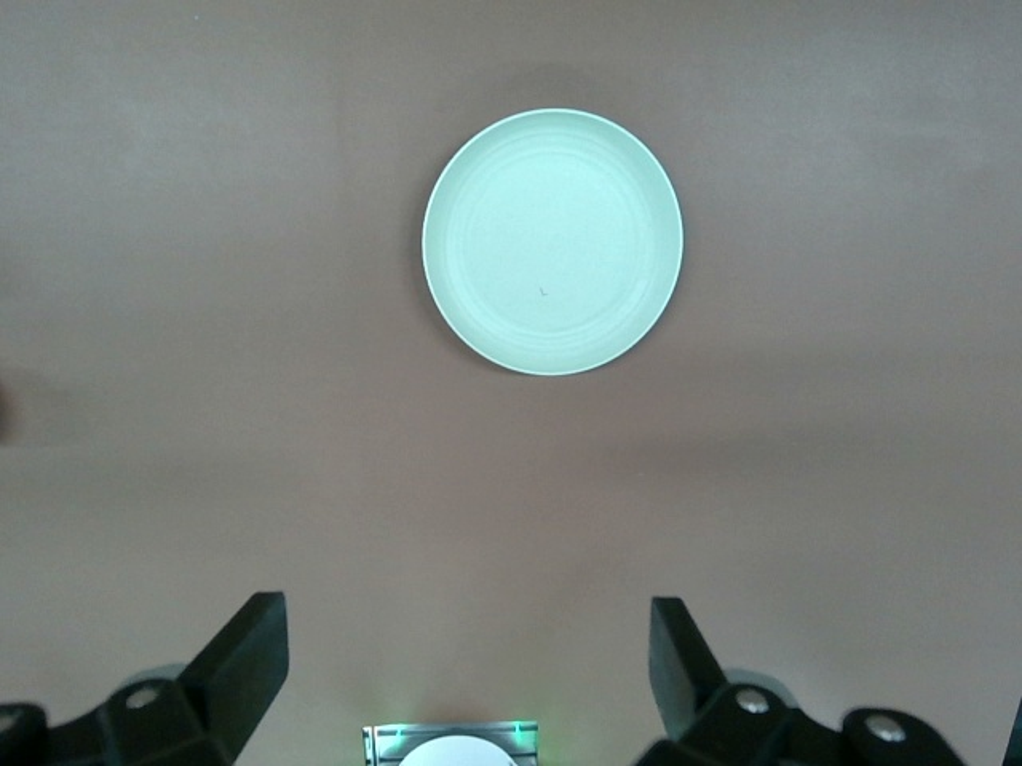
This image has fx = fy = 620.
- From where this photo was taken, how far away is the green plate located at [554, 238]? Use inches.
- 21.5in.
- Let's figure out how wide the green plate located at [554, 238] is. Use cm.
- 22.5cm.
